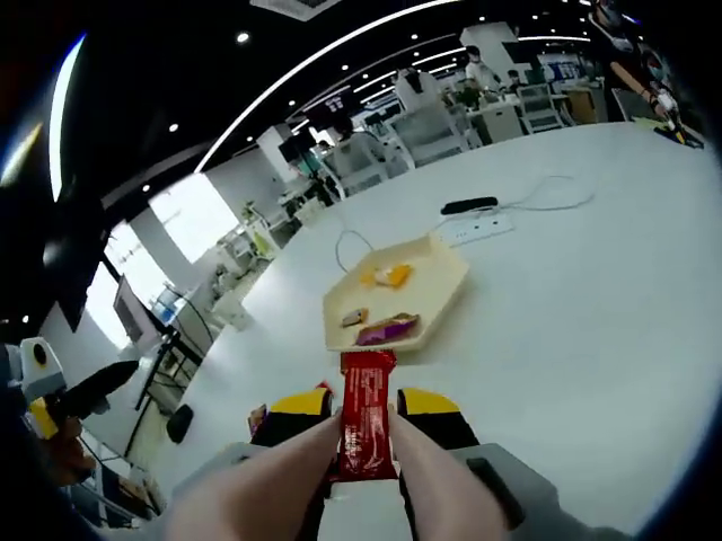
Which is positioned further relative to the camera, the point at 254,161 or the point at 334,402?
the point at 254,161

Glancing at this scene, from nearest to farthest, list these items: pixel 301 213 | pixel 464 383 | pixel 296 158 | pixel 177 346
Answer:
pixel 464 383, pixel 177 346, pixel 301 213, pixel 296 158

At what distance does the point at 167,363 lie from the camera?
2502 mm

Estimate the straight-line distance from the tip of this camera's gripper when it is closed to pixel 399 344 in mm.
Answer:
103

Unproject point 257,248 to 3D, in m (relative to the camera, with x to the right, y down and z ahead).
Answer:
(-1.854, -0.536, 3.829)

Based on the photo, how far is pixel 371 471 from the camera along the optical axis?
8.7 centimetres

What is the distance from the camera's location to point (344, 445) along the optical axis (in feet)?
0.313

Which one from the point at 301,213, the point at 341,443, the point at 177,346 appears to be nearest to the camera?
the point at 341,443

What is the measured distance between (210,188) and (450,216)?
5.721 meters

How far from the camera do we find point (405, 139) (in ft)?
4.866

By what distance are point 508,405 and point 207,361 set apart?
25.71 inches

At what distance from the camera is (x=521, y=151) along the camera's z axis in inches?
20.29

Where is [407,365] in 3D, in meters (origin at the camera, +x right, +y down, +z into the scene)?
(0.045, 0.091, 0.237)

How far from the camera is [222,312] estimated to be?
499 mm

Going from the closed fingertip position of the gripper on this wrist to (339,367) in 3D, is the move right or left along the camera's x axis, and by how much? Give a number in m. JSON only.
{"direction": "left", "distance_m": 0.044}

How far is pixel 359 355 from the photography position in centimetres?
13.9

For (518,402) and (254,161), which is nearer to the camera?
(518,402)

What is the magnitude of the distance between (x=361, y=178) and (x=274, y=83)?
8.796ft

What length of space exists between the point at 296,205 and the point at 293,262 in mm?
3143

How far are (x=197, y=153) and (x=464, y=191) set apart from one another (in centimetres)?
515.9

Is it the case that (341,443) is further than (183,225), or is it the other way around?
(183,225)

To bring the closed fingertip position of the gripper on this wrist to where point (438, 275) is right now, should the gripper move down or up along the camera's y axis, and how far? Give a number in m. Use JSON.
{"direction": "up", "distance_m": 0.060}

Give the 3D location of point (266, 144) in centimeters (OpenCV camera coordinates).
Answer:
(-251.5, -346.2, 505.9)

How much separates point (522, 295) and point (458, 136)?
1.566 meters

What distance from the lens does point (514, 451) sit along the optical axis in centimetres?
11.7

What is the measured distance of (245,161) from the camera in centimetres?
500.9

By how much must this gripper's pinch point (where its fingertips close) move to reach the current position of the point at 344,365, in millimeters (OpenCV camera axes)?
(-23, -4, 8)
